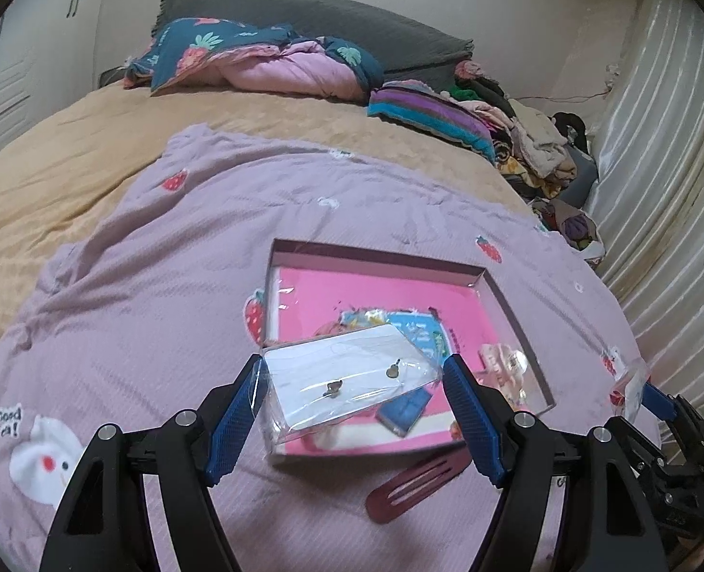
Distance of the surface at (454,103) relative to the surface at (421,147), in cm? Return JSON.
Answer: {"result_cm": 44.1}
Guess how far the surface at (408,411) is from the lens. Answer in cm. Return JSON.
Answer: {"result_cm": 22.7}
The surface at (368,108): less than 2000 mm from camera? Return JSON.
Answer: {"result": true}
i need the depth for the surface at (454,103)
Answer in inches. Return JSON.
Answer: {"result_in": 42.3}
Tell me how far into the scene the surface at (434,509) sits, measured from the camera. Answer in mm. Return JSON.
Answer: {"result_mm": 192}
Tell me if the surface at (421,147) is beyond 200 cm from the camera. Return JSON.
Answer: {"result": false}
